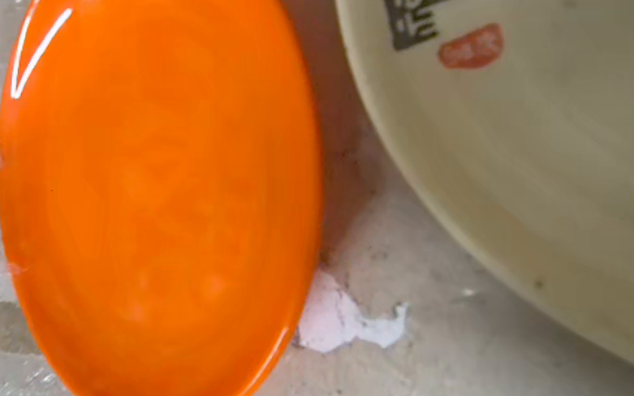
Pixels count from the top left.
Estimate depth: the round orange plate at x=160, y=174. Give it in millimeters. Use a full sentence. The picture puts the round orange plate at x=160, y=174 at a depth of 175 mm.
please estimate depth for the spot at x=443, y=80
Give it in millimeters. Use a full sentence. The spot at x=443, y=80 is at a depth of 114 mm.
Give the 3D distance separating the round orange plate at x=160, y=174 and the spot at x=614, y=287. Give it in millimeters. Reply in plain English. Straight-line distance, the round orange plate at x=160, y=174 to the spot at x=614, y=287: 125 mm.
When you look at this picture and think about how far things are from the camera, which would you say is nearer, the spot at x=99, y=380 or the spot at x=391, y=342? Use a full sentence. Weighing the spot at x=99, y=380 against the spot at x=391, y=342 for camera distance, the nearer is the spot at x=391, y=342.
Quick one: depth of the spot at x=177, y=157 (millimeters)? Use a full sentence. From the look of it, the spot at x=177, y=157 is 171 mm from the camera.
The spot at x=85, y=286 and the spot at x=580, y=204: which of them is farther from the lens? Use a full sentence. Looking at the spot at x=85, y=286 and the spot at x=580, y=204, the one further back is the spot at x=85, y=286.
